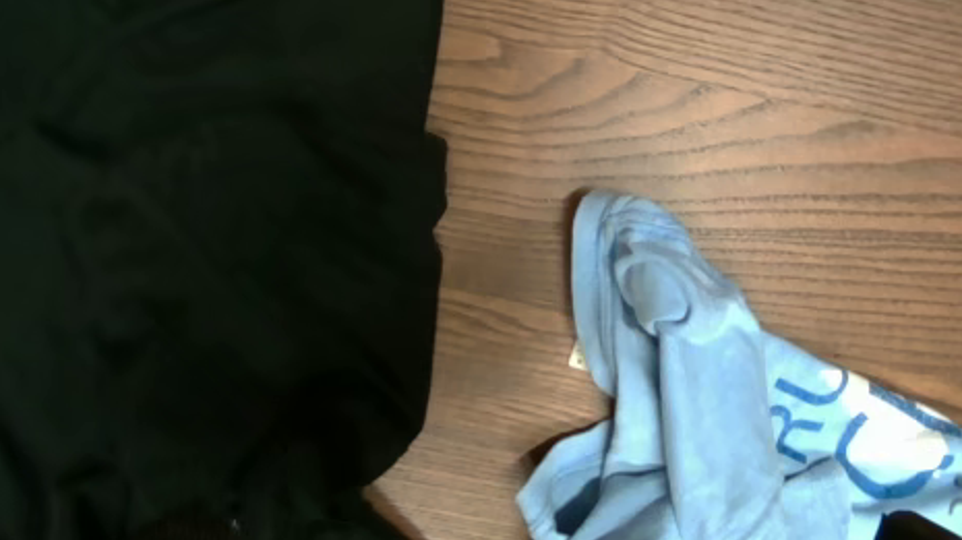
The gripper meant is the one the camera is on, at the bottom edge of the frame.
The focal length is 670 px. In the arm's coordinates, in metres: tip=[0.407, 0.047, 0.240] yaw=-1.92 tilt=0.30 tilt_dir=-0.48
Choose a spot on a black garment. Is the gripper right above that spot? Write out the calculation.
Black garment: pixel (164, 274)
Where the gripper would land: (532, 288)
Gap right in the picture ≈ -0.173 m
Gap up in the picture ≈ 0.008 m
Picture right, in the arm's axes = (cos(yaw), sin(yaw)) = (cos(-1.92), sin(-1.92)) = (-0.342, -0.940)
Picture up, in the arm's axes = (-sin(yaw), cos(yaw)) = (0.940, -0.342)
Move = gap right * picture right + gap up * picture up = -0.173 * (-0.342, -0.940) + 0.008 * (0.940, -0.342) = (0.067, 0.160) m
New position = tip + move = (0.407, 0.047) + (0.067, 0.160) = (0.474, 0.207) m
Length of the move = sqrt(0.067^2 + 0.160^2) = 0.173 m
Lined up (within 0.02 m)? 0.173 >= 0.02, so no
